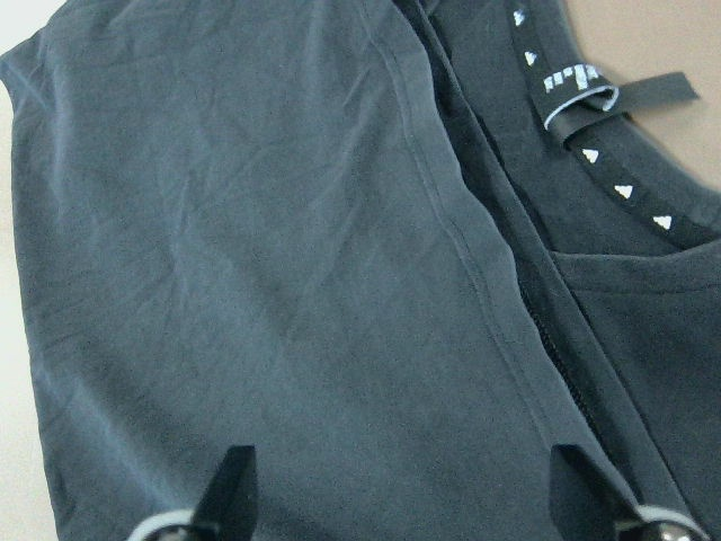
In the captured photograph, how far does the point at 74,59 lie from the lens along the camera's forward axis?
389 mm

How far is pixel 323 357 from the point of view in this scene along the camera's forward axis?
25.4cm

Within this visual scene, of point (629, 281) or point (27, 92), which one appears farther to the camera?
point (27, 92)

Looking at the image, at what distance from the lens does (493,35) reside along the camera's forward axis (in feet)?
0.85

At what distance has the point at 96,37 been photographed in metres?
0.39

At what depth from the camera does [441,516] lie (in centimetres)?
21.1

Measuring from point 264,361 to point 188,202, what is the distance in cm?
11.6

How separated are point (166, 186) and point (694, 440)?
0.30 metres

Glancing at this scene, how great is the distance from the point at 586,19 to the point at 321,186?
0.488 feet

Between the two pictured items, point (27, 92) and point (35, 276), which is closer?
point (35, 276)

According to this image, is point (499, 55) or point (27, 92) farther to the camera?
point (27, 92)

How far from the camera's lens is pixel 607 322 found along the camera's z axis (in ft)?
0.67

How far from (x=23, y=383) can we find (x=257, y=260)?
21.3 centimetres

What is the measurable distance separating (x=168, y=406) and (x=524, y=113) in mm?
243

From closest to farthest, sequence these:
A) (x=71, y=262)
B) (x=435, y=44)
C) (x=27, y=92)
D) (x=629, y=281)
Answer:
(x=629, y=281)
(x=435, y=44)
(x=71, y=262)
(x=27, y=92)

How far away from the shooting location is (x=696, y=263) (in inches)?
7.34

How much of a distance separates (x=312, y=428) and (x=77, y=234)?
0.23m

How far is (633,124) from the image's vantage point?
0.21m

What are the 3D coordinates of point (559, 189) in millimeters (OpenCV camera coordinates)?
(84, -33, 221)

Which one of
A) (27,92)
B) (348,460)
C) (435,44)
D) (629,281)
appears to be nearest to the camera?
(629,281)

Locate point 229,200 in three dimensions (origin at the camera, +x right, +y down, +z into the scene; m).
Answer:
(-0.077, -0.040, 0.301)

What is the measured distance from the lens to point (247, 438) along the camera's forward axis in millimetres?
262

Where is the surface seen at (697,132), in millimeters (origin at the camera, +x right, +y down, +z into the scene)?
(133, -54, 205)
